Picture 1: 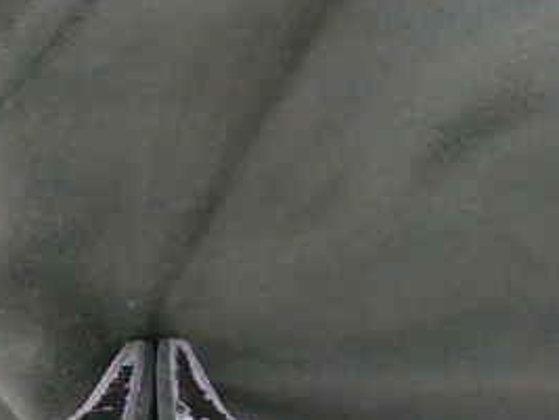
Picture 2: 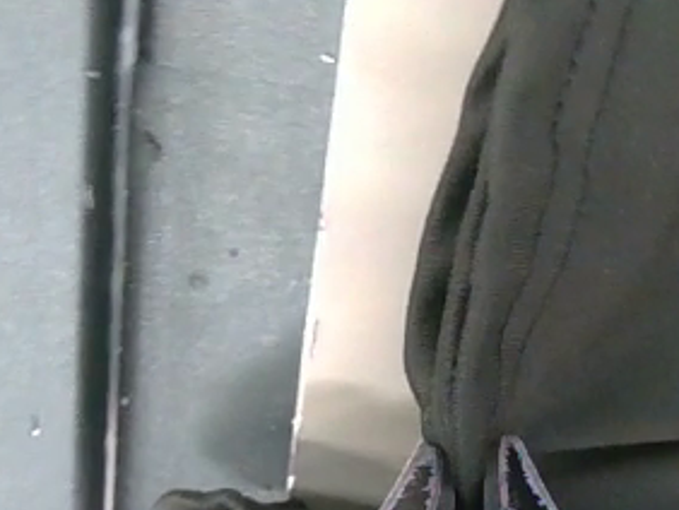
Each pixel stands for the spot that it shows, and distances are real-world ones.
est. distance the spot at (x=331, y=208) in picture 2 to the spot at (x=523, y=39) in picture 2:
1.8 inches
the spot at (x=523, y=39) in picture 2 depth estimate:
6.2 inches
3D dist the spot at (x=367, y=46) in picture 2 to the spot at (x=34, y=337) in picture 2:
3.3 inches
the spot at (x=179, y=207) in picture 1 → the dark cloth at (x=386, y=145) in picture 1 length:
1.4 inches
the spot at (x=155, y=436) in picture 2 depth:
8.2 inches
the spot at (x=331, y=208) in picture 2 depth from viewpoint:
6.9 inches
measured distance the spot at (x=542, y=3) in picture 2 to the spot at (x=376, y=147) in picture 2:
1.5 inches
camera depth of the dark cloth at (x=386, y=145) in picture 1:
5.4 inches
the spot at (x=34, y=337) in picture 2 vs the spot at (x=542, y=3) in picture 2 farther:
The spot at (x=34, y=337) in picture 2
